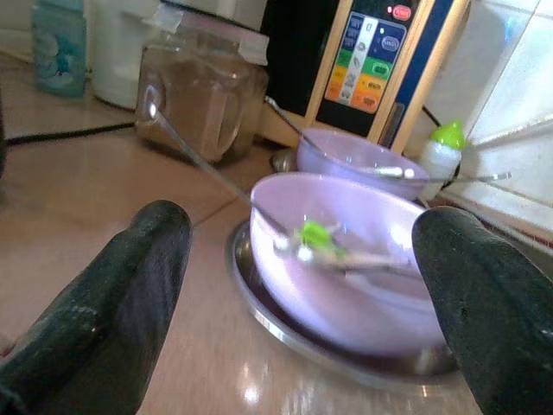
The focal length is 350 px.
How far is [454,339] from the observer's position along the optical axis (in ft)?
0.265

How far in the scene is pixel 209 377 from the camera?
16.5 centimetres

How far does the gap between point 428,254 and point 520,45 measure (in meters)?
0.566

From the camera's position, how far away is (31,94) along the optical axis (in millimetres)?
447

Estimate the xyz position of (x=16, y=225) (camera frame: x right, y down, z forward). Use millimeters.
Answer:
(-168, 11, 224)

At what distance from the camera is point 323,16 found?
41.2 cm

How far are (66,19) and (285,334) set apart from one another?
0.478 m

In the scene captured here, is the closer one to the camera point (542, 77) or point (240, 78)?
point (240, 78)

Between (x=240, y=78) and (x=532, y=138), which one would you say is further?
(x=532, y=138)

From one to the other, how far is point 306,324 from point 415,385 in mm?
60

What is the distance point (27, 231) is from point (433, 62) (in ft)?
1.380

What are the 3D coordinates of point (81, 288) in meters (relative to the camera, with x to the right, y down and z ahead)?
(-0.035, 0.014, 0.062)

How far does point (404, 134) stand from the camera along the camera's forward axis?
434 mm

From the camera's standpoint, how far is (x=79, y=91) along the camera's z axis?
48.2cm

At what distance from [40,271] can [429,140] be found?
46.9cm

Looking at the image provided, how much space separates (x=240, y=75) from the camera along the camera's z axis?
0.346m

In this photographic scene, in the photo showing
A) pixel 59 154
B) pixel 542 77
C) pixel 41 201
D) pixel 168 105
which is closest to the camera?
pixel 41 201

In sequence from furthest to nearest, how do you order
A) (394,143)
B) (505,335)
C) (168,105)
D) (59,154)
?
(394,143)
(168,105)
(59,154)
(505,335)

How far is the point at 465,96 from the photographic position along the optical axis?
53.7 cm

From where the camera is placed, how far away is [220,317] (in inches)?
7.84

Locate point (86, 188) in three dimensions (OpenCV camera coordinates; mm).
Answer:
(-157, -17, 286)

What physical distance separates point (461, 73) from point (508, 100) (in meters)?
0.081

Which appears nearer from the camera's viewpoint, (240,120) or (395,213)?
(395,213)
